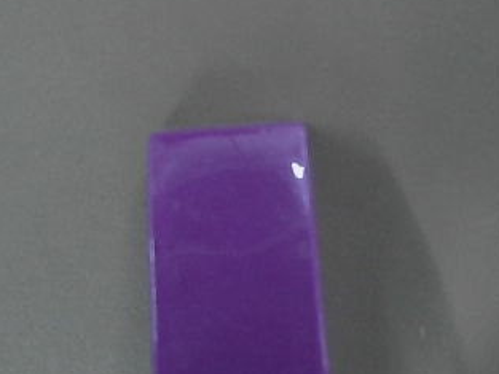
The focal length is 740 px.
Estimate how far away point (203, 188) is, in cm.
13.6
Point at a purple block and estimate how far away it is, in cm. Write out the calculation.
Position in the image: (239, 344)
Opposite edges: (153, 328), (322, 315)
Apparent size = √((322 − 153)² + (328 − 315)²) = 169 px
Real size ≈ 3.0 cm
Distance from the camera = focal length × real size ÷ apparent size = 740 × 3.0 ÷ 169 = 13.1 cm
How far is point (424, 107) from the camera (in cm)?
16.4
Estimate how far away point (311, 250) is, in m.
0.134
